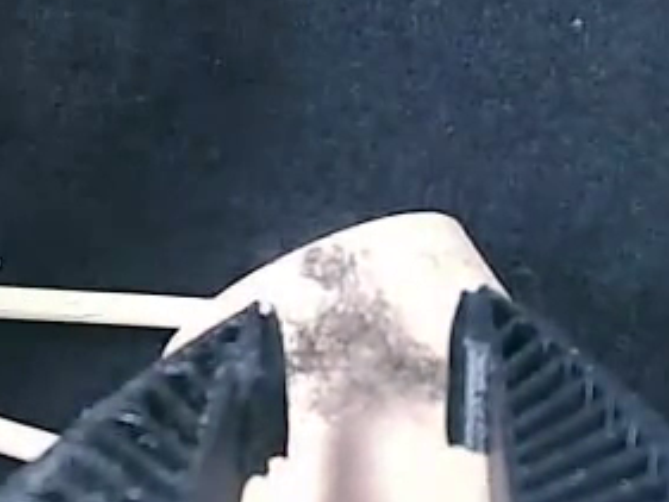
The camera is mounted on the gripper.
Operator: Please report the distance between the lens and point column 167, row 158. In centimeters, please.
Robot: roughly 20.5 cm
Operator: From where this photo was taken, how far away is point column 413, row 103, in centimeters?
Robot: roughly 20.6 cm
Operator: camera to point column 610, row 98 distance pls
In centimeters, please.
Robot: roughly 20.5 cm
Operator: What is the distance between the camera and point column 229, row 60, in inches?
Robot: roughly 8.2 in
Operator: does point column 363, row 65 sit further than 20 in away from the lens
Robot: no
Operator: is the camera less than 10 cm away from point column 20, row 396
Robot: no
